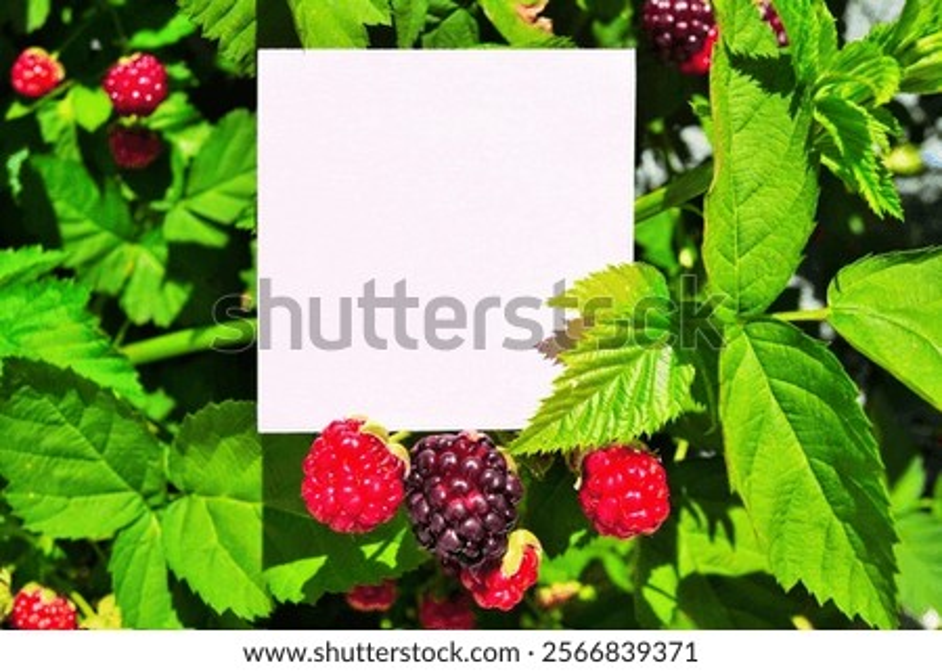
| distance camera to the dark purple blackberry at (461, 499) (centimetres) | 35.1 |
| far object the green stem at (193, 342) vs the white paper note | green stem |
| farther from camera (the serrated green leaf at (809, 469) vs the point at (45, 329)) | point at (45, 329) |
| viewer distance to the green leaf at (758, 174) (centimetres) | 35.4 |
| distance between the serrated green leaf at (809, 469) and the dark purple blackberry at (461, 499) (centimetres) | 6.7 |
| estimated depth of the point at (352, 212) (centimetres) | 38.3 |
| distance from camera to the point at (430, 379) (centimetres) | 38.7 |
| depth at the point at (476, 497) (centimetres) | 35.0 |
